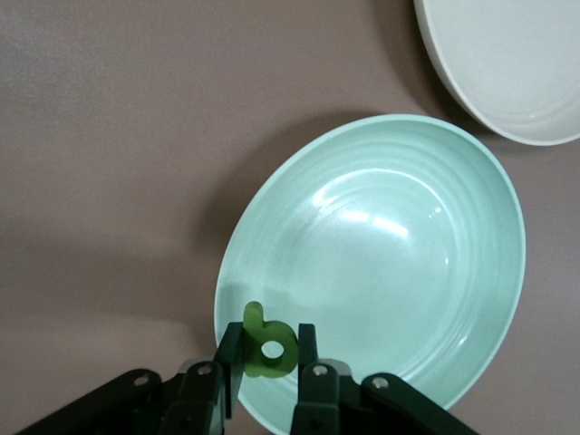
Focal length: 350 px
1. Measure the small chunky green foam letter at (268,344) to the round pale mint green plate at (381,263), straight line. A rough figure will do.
4 inches or so.
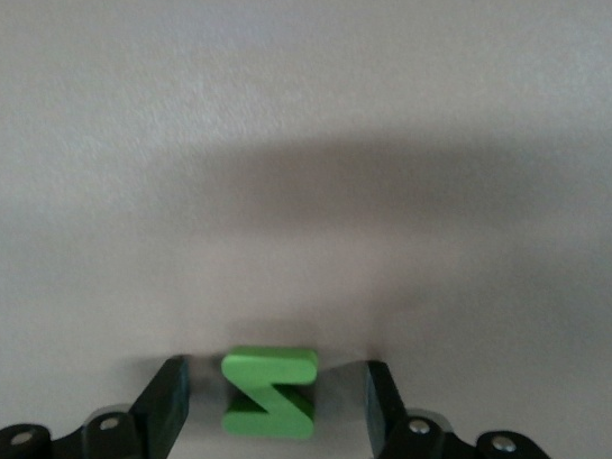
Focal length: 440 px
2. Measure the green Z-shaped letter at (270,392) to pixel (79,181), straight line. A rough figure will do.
4 inches or so.
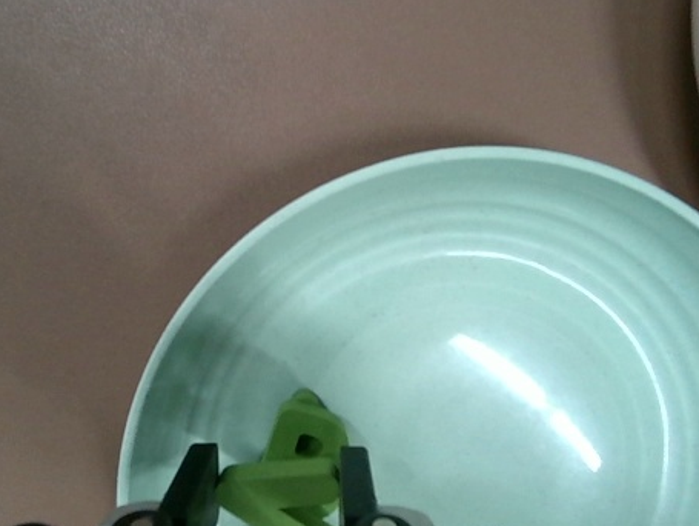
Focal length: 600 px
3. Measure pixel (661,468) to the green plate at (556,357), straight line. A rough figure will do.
2 inches or so.
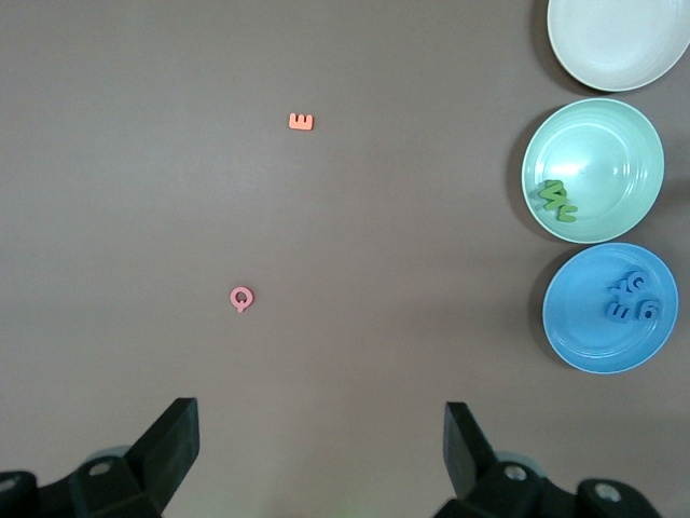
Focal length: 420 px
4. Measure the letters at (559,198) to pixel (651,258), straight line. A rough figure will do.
6 inches or so.
